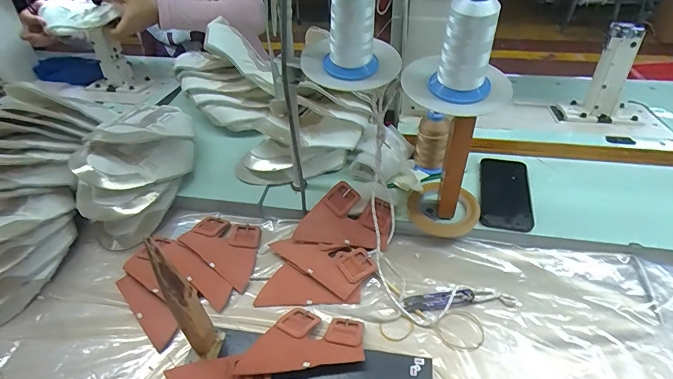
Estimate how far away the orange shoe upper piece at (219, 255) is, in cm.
63.7
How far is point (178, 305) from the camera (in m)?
0.429
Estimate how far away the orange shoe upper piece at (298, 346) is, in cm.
50.4
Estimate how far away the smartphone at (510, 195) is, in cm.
66.8
